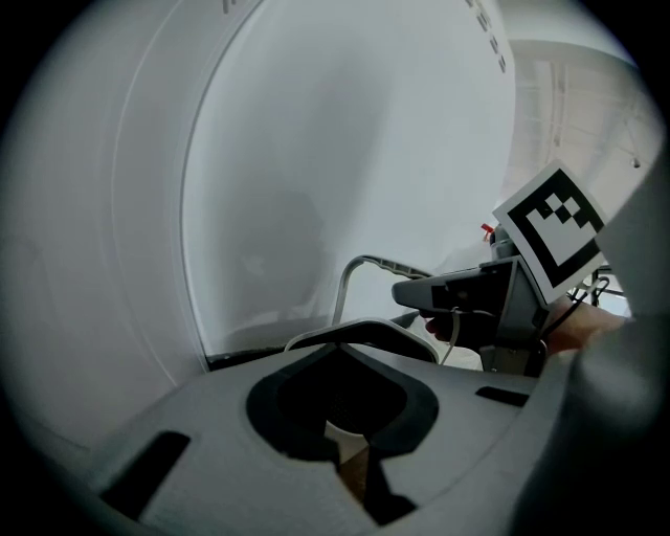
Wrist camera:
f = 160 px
pixel (236, 138) distance from lens: 124 mm
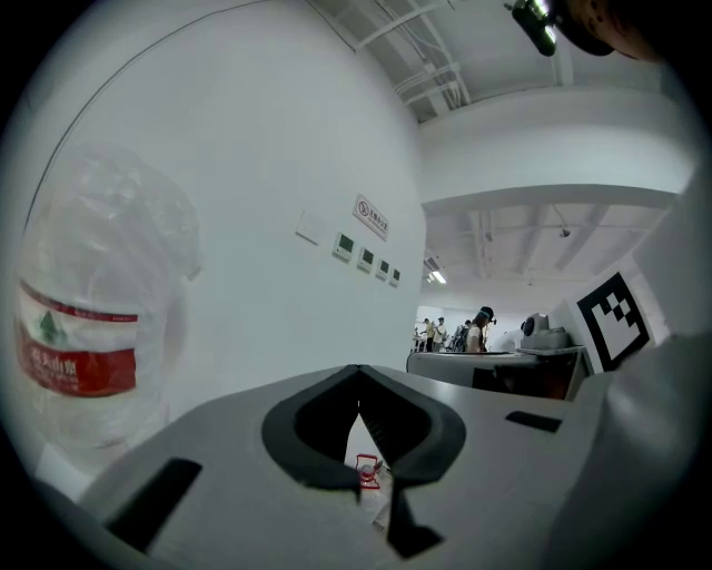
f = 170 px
pixel (501, 312) distance from lens: 4168 mm
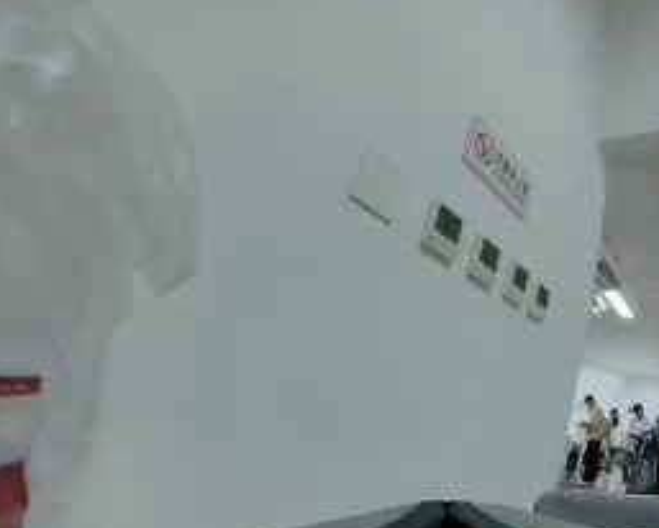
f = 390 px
pixel (591, 293) distance from lens: 1064 mm
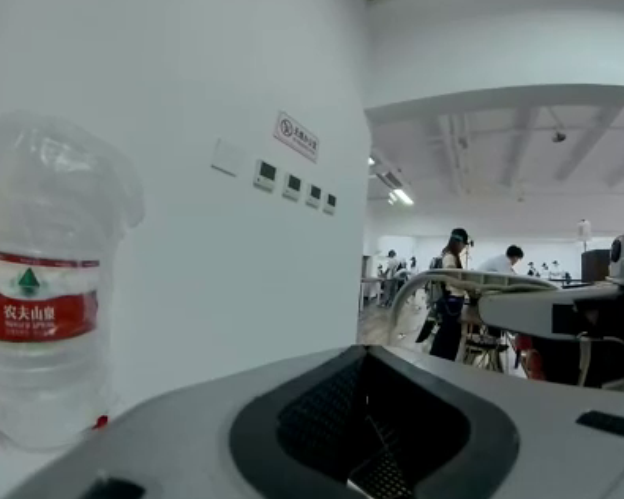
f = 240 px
pixel (517, 226) distance from lens: 3400 mm
